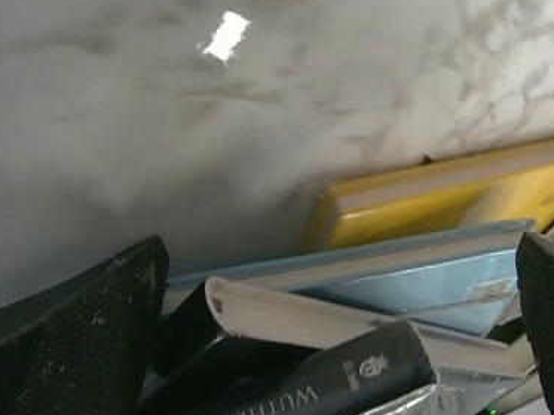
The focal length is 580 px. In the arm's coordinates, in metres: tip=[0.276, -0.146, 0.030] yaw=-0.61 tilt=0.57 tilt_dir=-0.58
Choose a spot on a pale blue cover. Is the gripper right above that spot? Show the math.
Pale blue cover: at (425, 278)
Going straight down, the gripper lands at: (292, 187)
Offset right in the picture ≈ 0.027 m
Offset up in the picture ≈ -0.031 m
Picture right, in the arm's axes = (cos(yaw), sin(yaw)) = (cos(-0.61), sin(-0.61)) = (0.820, -0.573)
Picture up, in the arm's axes = (-sin(yaw), cos(yaw)) = (0.573, 0.820)
Move = offset right × picture right + offset up × picture up = 0.027 × (0.820, -0.573) + (-0.031) × (0.573, 0.820) = (0.004, -0.041) m
Goal = tip + move = (0.276, -0.146) + (0.004, -0.041) = (0.280, -0.187) m
Length of the move = √(0.004² + (-0.041)²) = 0.041 m
Lined up (within 0.02 m)? 0.041 ≥ 0.02, so no
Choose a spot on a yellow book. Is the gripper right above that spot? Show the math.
Yellow book: at (470, 195)
Going straight down, the gripper lands at: (292, 187)
Offset right in the picture ≈ 0.059 m
Offset up in the picture ≈ -0.030 m
Picture right, in the arm's axes = (cos(yaw), sin(yaw)) = (cos(-0.61), sin(-0.61)) = (0.820, -0.573)
Picture up, in the arm's axes = (-sin(yaw), cos(yaw)) = (0.573, 0.820)
Move = offset right × picture right + offset up × picture up = 0.059 × (0.820, -0.573) + (-0.030) × (0.573, 0.820) = (0.031, -0.058) m
Goal = tip + move = (0.276, -0.146) + (0.031, -0.058) = (0.307, -0.204) m
Length of the move = √(0.031² + (-0.058)²) = 0.066 m
Lined up (within 0.02 m)? 0.066 ≥ 0.02, so no
